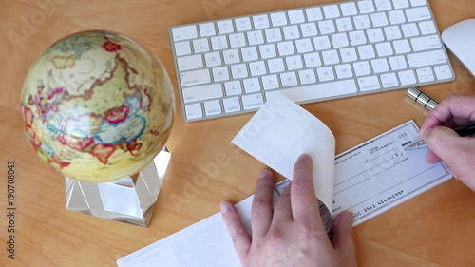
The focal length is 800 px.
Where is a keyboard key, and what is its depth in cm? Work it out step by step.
Pixel: (317, 90)
Opposite edges: (266, 96), (355, 86)
Span in pixels = √((355 − 266)² + (96 − 86)²) = 90 px
Real span ≈ 8.7 cm
Depth = focal length × real span / span in pixels = 800 × 8.7 / 90 = 77.3 cm
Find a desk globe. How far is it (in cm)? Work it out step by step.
Pixel: (101, 122)
Opposite edges: (78, 32), (129, 222)
Span in pixels = √((129 − 78)² + (222 − 32)²) = 197 px
Real span ≈ 15.0 cm
Depth = focal length × real span / span in pixels = 800 × 15.0 / 197 = 60.9 cm
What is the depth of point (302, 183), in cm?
70.5
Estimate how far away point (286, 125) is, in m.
0.75
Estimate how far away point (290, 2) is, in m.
0.82
